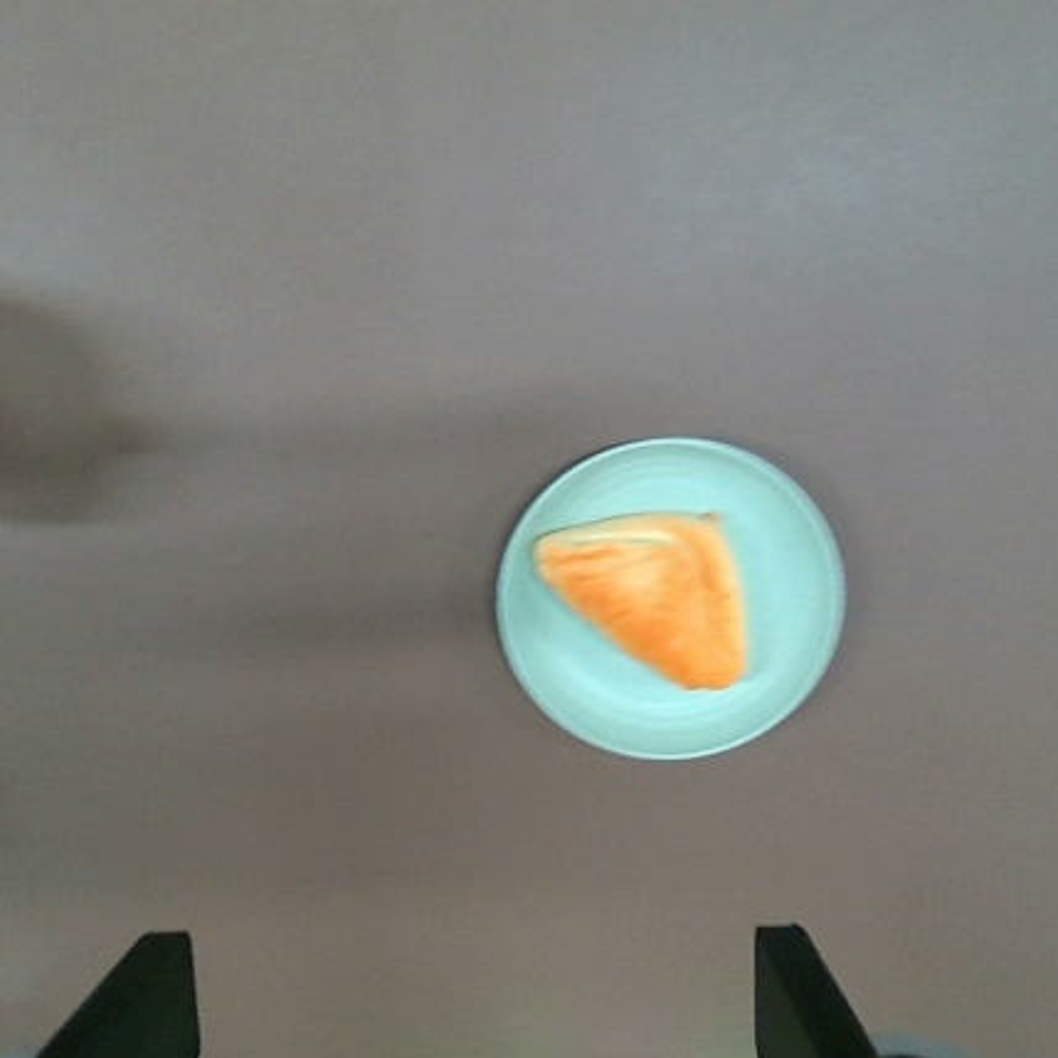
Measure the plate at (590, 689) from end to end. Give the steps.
Physical size ≈ 20.6 cm
Edge pixels: (496, 599), (844, 599)
Size in the image = 844 − 496 = 348 px
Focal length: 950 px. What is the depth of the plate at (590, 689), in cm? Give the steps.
Depth = focal length × physical size ÷ size in the image = 950 × 20.6 ÷ 348 = 56.2 cm
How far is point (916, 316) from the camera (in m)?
0.52
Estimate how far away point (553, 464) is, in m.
0.56
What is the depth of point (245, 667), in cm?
61.7
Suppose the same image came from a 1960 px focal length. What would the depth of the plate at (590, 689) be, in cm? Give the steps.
Depth = focal length × physical size ÷ size in the image = 1960 × 20.6 ÷ 348 = 116.0 cm
